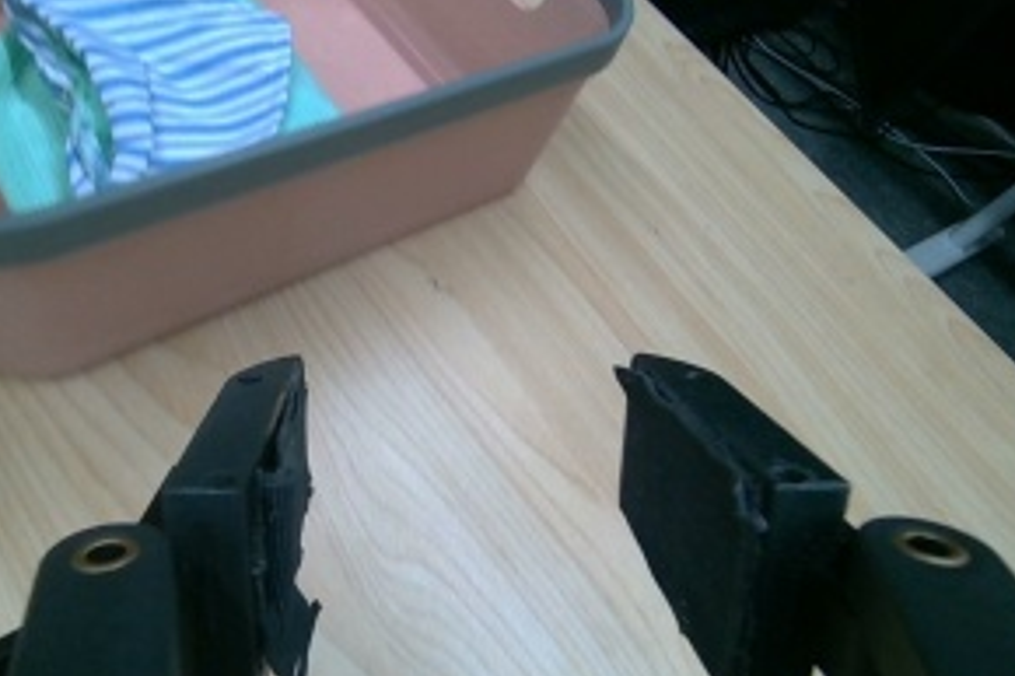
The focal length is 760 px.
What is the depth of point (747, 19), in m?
1.633
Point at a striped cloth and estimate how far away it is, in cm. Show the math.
Pixel: (162, 57)
Edges: (50, 86), (278, 15)
Apparent span = √((278 - 50)² + (86 - 15)²) = 239 px
Real span ≈ 9.4 cm
Distance = focal length × real span / apparent span = 760 × 9.4 / 239 = 29.9 cm
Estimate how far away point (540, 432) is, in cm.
28.8
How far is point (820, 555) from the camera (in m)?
0.070
